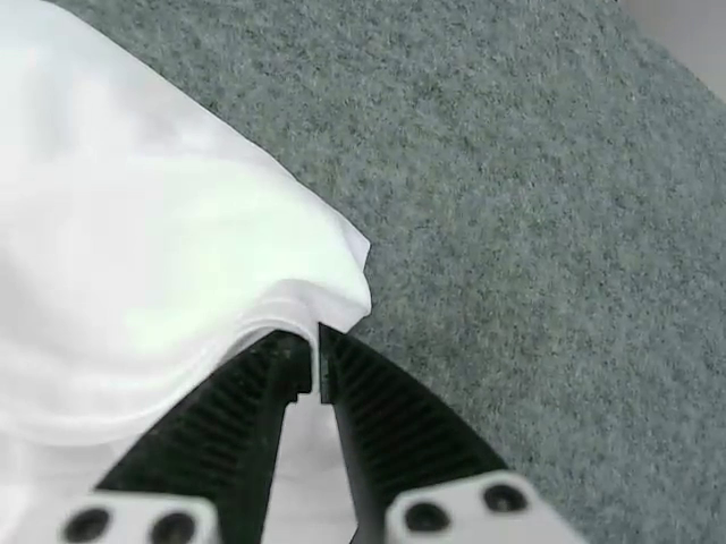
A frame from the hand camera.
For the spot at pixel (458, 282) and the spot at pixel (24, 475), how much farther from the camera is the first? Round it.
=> It's 8 cm farther away.
